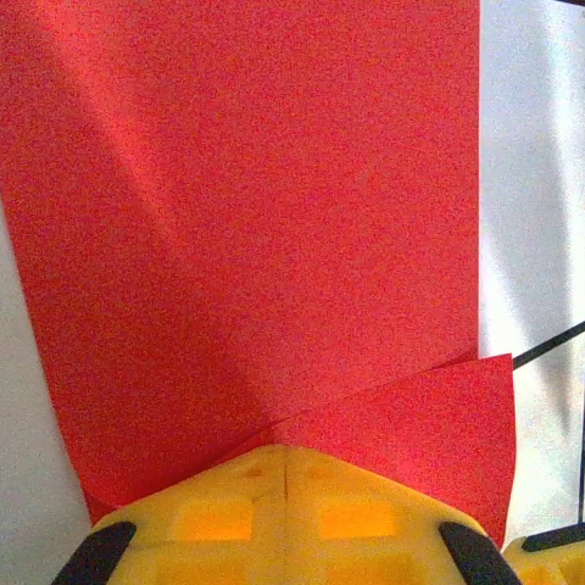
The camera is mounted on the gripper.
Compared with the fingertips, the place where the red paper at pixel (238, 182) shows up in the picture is higher.
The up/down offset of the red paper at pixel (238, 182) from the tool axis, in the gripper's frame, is 53mm up.
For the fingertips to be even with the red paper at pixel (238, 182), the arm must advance 13mm.
